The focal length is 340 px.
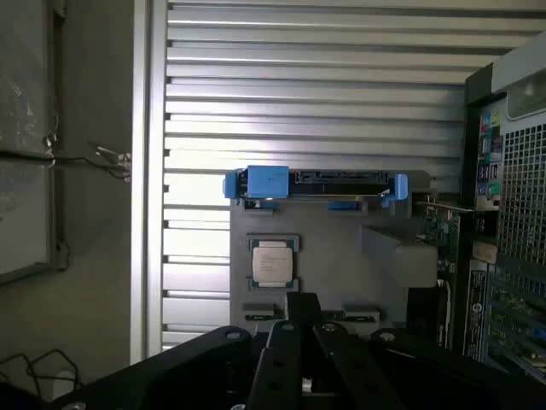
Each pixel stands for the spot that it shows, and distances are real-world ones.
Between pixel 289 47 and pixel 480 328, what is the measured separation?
0.366 meters

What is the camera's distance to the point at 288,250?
0.357m

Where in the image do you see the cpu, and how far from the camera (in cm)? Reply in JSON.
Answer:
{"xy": [271, 261], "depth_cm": 35.7}

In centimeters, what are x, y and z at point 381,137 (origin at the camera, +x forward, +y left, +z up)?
(36.9, -12.1, 7.9)

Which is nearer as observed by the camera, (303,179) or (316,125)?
(303,179)

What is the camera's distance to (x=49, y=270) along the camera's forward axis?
1141 mm

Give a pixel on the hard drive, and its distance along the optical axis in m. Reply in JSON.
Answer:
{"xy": [315, 184], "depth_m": 0.218}

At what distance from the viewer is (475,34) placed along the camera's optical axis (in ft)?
1.178

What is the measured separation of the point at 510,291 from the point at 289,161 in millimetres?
251

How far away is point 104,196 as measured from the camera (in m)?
1.205

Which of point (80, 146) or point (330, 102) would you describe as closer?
point (330, 102)

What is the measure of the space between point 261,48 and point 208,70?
0.063 meters

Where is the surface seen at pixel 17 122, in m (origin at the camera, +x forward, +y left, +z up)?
(1.040, 0.798, 0.271)

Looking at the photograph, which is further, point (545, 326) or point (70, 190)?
point (70, 190)

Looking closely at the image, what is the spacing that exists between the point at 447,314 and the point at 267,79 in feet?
0.967

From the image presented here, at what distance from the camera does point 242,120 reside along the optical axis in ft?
1.220

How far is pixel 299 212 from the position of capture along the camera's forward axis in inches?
14.46

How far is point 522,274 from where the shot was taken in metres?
0.280

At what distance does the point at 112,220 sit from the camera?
120.8 cm
